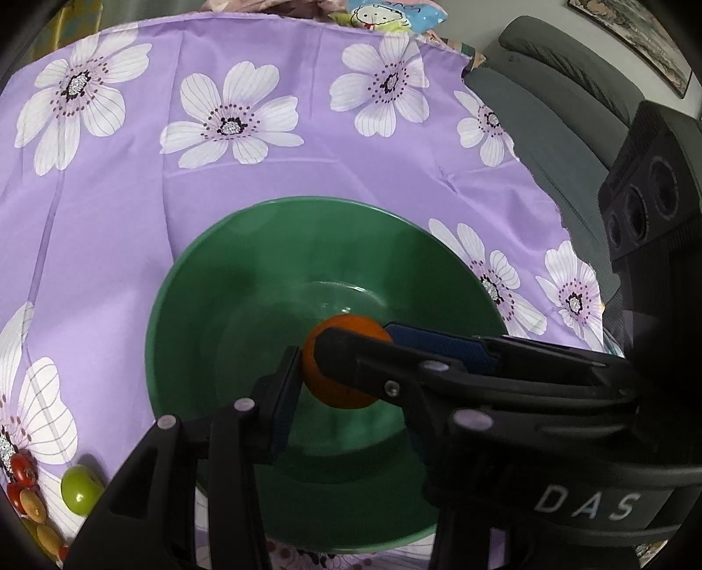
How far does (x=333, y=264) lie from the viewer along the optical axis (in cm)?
19.2

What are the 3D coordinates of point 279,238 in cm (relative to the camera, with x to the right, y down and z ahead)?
(-4.6, -3.1, 16.5)

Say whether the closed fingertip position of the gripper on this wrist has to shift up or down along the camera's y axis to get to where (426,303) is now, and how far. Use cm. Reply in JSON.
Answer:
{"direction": "up", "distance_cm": 2.2}

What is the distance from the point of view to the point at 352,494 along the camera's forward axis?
123mm

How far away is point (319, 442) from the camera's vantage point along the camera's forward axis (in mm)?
147

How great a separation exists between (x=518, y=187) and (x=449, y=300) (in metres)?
0.418

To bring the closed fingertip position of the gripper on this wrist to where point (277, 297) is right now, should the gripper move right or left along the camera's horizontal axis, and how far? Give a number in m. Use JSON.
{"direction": "left", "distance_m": 0.050}

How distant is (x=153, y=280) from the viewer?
15.1 centimetres

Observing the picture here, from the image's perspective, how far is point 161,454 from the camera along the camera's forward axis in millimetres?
47

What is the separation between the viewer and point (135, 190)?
21.2cm

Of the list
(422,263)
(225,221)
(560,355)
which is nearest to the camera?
(560,355)

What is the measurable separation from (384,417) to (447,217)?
1.096ft

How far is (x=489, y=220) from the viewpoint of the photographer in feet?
1.554

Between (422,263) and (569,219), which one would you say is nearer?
(422,263)

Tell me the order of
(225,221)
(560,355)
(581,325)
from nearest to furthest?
(560,355) < (225,221) < (581,325)

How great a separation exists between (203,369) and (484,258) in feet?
1.263

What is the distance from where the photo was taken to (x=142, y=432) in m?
0.100

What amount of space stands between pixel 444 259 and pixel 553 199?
1.539 ft

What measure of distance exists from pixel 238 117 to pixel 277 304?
37.0 centimetres

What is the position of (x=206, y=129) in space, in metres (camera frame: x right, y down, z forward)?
(-0.229, -0.248, 0.323)

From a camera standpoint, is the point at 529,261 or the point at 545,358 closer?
the point at 545,358

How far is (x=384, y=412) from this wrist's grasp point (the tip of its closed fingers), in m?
0.071

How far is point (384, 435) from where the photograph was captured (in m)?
0.162

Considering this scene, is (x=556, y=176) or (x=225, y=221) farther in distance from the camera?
(x=556, y=176)

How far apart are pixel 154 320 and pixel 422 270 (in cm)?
17.2

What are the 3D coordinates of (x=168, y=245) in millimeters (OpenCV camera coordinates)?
(-148, -33, 177)

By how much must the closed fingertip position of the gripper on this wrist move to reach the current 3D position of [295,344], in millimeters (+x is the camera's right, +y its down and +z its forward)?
(-38, 4, 47)
